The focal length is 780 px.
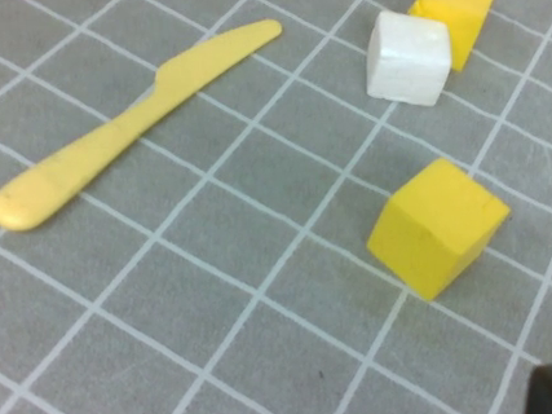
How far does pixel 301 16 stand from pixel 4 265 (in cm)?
20.5

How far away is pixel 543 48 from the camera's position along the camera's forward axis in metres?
0.431

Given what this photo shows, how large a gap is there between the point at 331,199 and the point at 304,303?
5.5 centimetres

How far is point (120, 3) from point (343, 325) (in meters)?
0.201

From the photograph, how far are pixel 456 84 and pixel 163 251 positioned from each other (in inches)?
7.17

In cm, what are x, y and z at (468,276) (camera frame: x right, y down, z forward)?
(8.1, 2.9, 33.1)

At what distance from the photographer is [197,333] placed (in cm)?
29.3

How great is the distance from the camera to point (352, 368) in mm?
296

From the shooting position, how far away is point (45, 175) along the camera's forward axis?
313 mm

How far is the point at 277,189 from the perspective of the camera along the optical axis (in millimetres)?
340

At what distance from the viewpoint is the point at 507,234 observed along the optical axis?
34.8cm

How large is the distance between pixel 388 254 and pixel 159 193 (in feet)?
0.323

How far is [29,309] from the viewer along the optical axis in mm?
287

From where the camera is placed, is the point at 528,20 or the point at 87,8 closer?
the point at 87,8

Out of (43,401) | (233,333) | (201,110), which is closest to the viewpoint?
(43,401)

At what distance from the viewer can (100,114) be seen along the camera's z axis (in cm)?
34.8

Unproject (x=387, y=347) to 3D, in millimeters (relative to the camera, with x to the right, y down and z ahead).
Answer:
(43, 54, 304)

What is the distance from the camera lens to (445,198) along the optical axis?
306mm

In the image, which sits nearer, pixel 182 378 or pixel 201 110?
pixel 182 378

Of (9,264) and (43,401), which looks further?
(9,264)

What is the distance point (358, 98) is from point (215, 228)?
10.8 centimetres

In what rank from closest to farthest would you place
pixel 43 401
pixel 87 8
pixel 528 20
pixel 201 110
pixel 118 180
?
pixel 43 401 < pixel 118 180 < pixel 201 110 < pixel 87 8 < pixel 528 20

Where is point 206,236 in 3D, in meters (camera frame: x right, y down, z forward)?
(-0.029, 0.012, 0.319)
